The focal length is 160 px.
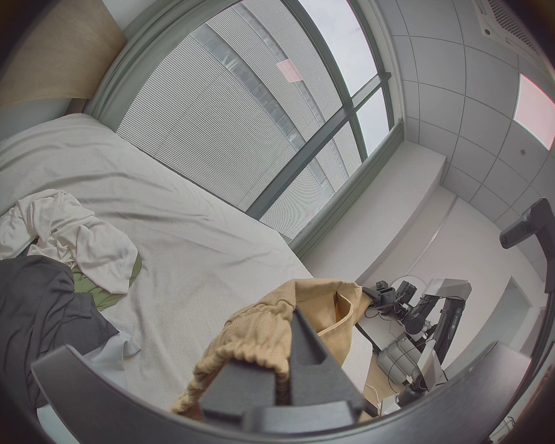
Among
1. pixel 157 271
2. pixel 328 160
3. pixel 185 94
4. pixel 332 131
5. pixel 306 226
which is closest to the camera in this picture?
pixel 157 271

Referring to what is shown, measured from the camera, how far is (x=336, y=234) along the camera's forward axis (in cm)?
210.2

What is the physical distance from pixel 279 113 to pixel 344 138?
0.85 m

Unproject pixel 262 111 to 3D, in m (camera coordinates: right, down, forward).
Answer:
(-0.120, -0.897, 1.103)

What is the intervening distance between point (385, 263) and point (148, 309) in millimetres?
2778

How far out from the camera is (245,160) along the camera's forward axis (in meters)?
1.27

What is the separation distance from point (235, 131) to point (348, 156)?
4.536 feet

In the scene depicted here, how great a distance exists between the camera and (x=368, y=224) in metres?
1.91

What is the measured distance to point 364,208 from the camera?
201.3 cm

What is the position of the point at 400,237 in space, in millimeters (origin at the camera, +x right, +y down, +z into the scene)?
(1823, 230, 1933)

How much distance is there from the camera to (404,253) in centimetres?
200.8

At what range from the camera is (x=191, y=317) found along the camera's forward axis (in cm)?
29.0

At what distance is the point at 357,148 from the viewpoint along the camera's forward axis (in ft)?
5.78

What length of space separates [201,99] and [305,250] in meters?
1.99

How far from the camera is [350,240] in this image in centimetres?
197.3

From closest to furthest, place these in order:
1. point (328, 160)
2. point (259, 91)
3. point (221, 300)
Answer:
point (221, 300), point (259, 91), point (328, 160)

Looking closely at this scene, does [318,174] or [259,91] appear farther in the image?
[318,174]

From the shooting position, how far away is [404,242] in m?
2.06

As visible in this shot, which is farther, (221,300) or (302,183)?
(302,183)

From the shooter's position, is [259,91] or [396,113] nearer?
[259,91]

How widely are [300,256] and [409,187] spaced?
1840mm

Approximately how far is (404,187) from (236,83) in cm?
232.2

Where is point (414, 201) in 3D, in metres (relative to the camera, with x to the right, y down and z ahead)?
(1.829, -0.272, 1.652)
